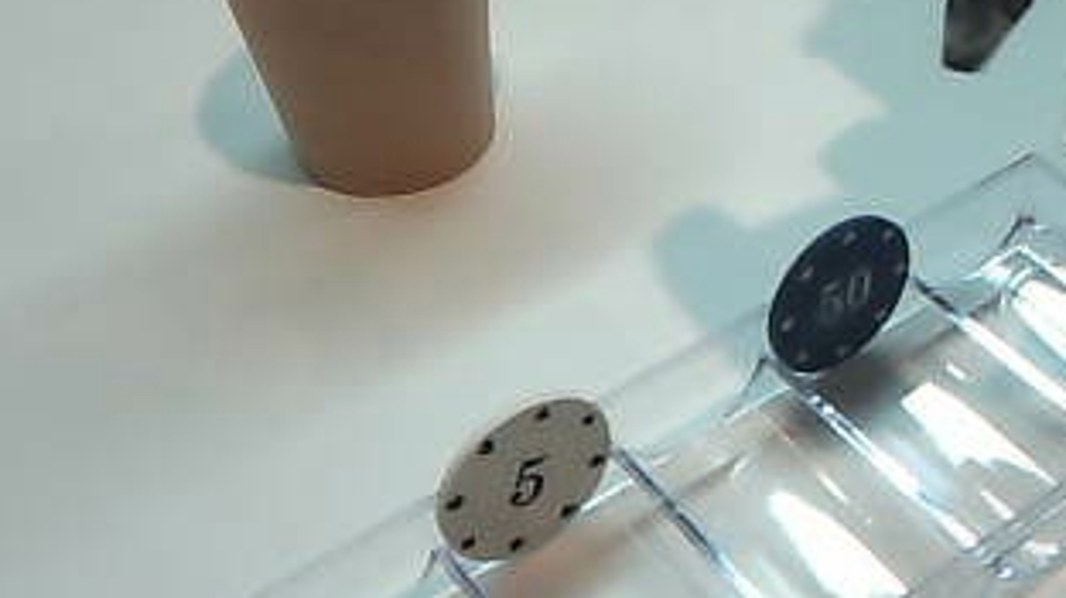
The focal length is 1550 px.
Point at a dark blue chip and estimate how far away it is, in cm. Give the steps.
Location: (838, 292)
Edges: (776, 356), (899, 233)
Size in the image = √((899 − 776)² + (356 − 233)²) = 174 px
True size ≈ 3.8 cm
Depth = focal length × true size / size in the image = 1550 × 3.8 / 174 = 33.9 cm
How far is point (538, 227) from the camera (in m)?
0.38
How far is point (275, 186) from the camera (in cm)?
39.5
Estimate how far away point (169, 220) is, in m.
0.39
